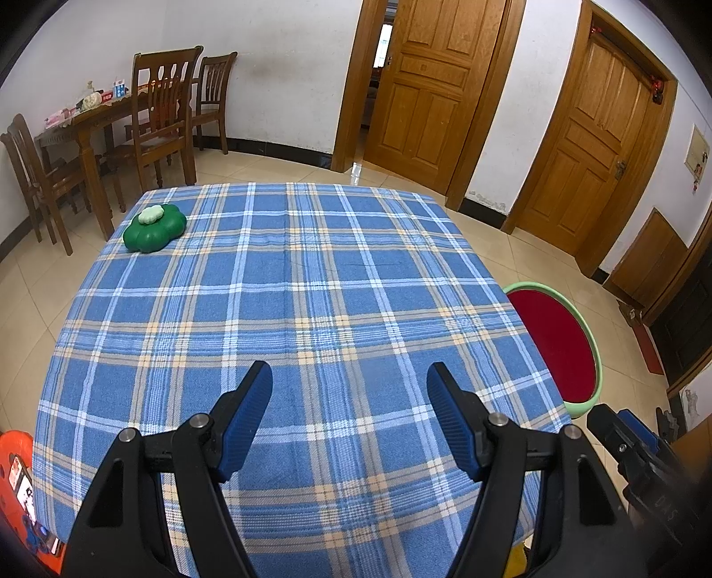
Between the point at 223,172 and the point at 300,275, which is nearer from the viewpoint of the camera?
the point at 300,275

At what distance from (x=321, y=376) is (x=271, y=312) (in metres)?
0.080

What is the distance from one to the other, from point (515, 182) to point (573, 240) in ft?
2.890

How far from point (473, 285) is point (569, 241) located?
226.3 cm

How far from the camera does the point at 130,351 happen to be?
189 mm

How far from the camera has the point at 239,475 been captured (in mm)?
148

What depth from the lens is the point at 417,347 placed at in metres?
0.253

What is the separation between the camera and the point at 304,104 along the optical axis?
5.248 ft

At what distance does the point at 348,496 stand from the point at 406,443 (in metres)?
0.062

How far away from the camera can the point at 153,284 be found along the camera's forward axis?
0.247 meters

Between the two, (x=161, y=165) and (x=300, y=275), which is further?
(x=161, y=165)

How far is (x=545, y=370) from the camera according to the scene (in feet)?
0.823

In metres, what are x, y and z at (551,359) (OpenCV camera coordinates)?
(0.393, 0.130, 0.425)

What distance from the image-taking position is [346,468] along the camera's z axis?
0.167m

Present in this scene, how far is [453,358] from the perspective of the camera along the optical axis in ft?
0.818

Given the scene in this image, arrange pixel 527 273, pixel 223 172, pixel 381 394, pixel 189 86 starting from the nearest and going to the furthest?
pixel 381 394
pixel 189 86
pixel 527 273
pixel 223 172

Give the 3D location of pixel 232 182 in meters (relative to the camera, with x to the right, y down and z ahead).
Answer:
(-0.801, -0.750, 1.598)
